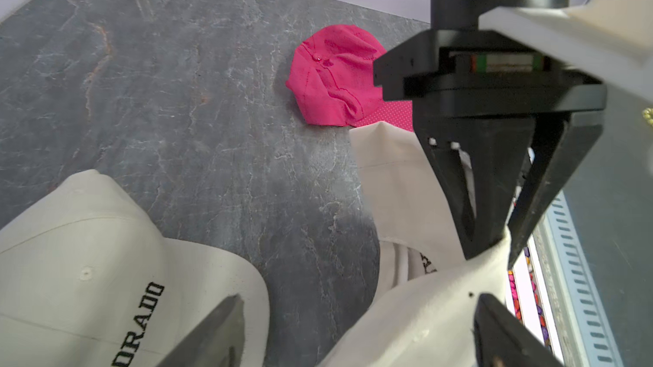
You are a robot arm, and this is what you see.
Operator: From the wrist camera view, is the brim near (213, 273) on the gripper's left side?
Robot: Yep.
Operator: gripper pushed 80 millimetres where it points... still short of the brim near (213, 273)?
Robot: Yep.
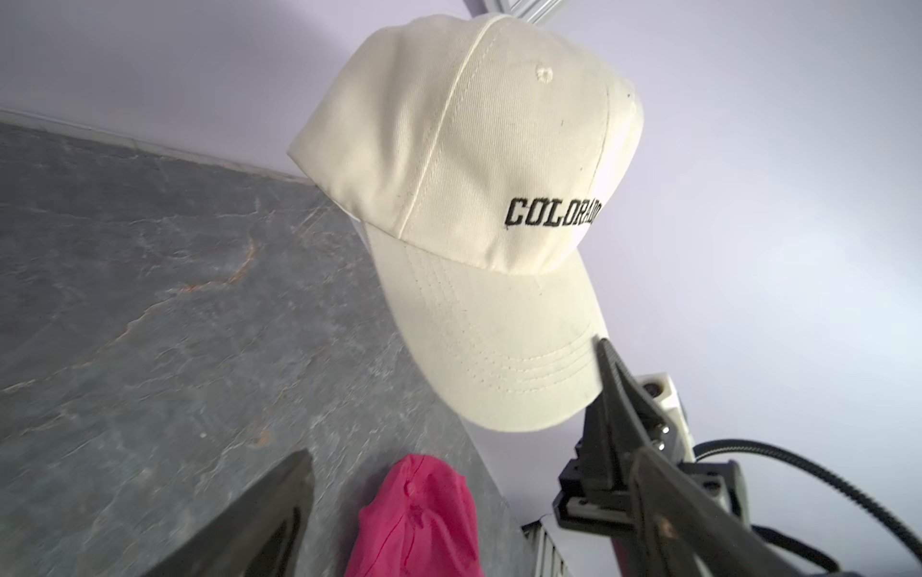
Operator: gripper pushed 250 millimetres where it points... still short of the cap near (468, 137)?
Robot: Nope.
